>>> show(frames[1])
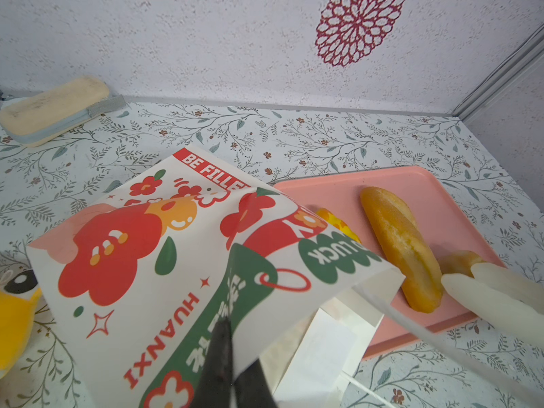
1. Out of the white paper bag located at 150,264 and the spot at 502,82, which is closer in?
the white paper bag located at 150,264
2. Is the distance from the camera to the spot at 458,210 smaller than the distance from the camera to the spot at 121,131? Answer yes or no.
no
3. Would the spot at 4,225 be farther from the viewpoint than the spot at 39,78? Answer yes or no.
no
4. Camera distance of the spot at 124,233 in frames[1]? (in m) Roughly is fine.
around 0.14 metres
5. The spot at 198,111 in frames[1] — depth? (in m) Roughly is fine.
around 0.48 metres
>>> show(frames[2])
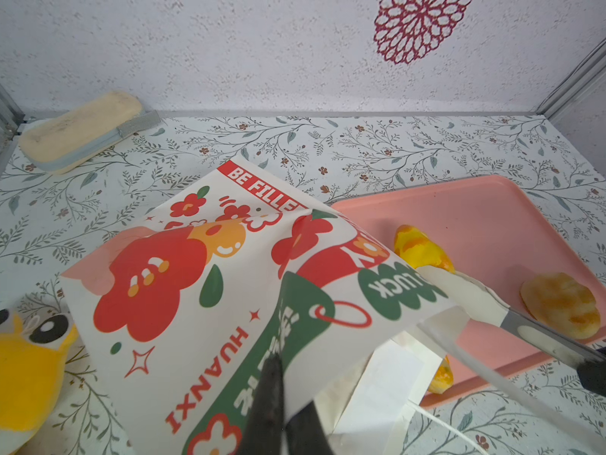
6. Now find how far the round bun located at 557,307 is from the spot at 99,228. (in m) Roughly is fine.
around 0.62 metres
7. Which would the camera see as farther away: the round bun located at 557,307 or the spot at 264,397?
the round bun located at 557,307
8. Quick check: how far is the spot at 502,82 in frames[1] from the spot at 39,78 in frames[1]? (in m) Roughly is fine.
around 1.10 metres
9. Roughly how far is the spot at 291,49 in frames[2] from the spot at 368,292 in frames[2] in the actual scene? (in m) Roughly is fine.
around 0.50 metres
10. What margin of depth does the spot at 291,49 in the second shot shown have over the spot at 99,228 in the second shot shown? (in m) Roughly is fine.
around 0.13 metres
